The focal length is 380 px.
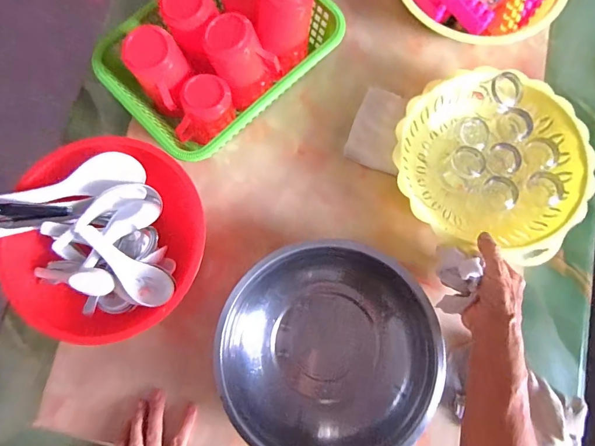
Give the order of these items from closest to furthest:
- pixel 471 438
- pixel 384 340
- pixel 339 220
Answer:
pixel 471 438 < pixel 384 340 < pixel 339 220

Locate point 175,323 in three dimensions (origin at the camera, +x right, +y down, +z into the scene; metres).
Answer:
(-0.170, 0.141, 0.530)

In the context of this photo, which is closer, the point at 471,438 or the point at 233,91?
the point at 471,438

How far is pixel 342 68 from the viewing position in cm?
58.3

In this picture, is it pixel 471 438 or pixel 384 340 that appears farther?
pixel 384 340

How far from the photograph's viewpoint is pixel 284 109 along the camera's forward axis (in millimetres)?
568

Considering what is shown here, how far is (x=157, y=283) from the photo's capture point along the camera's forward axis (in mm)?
475

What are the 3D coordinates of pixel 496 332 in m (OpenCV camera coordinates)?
(0.203, 0.111, 0.385)

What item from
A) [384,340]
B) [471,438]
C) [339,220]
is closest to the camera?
[471,438]

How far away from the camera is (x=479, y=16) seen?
1.679 ft

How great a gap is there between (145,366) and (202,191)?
0.26 meters

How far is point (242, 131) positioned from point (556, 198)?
414mm

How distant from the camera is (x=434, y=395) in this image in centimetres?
43.1

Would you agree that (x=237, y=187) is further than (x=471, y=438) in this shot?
Yes

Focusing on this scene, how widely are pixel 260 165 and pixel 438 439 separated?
1.425ft

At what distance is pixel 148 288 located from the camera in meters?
0.47

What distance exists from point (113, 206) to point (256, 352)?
266 mm

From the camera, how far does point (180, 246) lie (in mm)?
498

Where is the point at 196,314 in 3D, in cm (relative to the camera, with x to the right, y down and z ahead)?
(-14.1, 12.8, 53.1)

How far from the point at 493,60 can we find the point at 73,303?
678 mm

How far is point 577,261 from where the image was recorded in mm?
538

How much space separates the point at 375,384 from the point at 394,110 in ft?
1.22

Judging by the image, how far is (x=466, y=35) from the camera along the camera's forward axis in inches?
21.52
